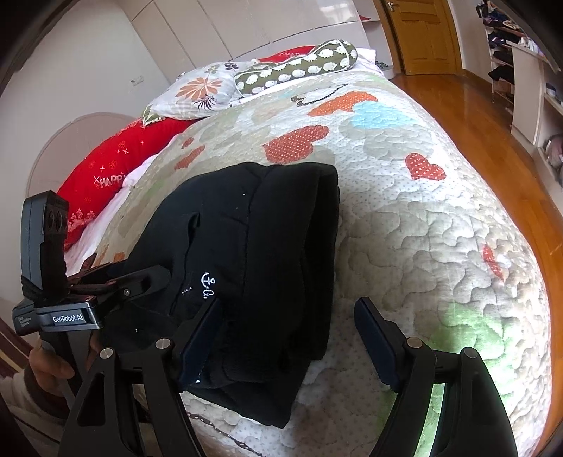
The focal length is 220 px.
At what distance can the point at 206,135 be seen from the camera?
1.647 feet

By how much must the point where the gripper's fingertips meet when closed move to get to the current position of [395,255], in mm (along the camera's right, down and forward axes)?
(73, -28, 6)

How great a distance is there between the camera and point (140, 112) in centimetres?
152.0

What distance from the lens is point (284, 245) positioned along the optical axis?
0.356 ft

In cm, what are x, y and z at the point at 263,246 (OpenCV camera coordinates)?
(-1.3, 0.2, 11.5)

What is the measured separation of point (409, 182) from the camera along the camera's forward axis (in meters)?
0.17

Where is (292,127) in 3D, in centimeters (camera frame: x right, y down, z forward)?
(0.9, -17.6, 30.2)

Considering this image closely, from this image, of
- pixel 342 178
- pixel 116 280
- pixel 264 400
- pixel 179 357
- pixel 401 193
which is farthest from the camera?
pixel 342 178

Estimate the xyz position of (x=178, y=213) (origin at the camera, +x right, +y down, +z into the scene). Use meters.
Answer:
(-0.094, -0.025, 0.169)

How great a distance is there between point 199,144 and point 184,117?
0.35 metres

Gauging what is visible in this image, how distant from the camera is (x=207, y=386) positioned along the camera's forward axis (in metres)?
0.10

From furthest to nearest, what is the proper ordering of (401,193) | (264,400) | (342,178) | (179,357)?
(342,178) → (401,193) → (264,400) → (179,357)

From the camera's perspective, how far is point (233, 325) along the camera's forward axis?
10.6 cm

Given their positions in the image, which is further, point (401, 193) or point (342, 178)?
point (342, 178)

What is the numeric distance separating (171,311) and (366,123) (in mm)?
298

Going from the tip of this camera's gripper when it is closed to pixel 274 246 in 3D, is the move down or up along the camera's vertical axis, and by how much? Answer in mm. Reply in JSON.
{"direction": "up", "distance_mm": 35}

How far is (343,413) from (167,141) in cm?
99.4

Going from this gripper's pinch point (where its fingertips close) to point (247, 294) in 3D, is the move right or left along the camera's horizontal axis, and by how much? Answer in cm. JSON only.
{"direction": "left", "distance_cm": 2.2}

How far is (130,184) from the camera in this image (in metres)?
0.69

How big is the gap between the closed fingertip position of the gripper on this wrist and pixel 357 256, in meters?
0.06

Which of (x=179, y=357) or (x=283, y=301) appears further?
(x=283, y=301)

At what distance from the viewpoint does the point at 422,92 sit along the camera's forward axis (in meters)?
1.33

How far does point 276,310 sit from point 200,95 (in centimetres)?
85.9

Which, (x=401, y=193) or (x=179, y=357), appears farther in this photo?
(x=401, y=193)

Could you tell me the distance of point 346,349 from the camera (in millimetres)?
112

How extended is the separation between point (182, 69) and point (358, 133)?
261.5cm

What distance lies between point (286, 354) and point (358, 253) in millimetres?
85
